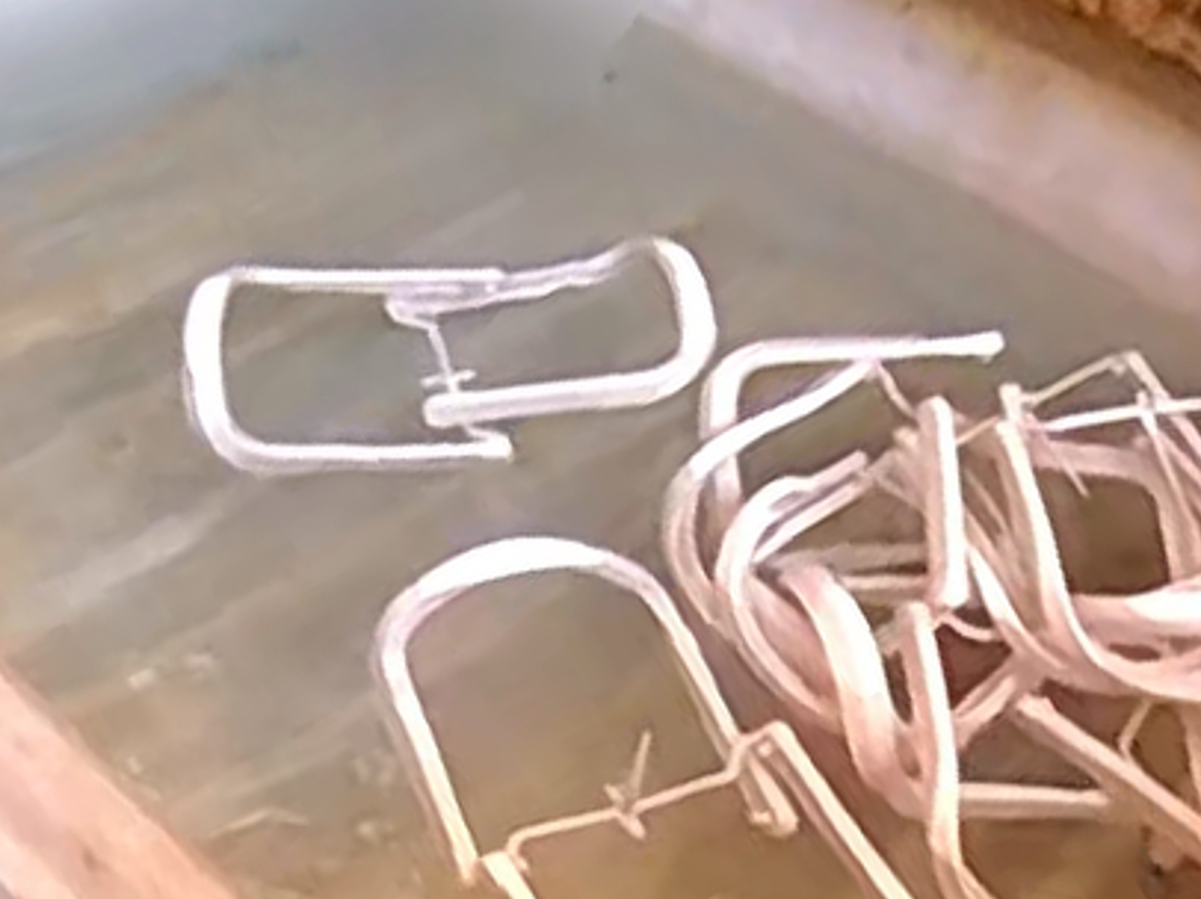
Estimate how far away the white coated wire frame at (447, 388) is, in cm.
103.5
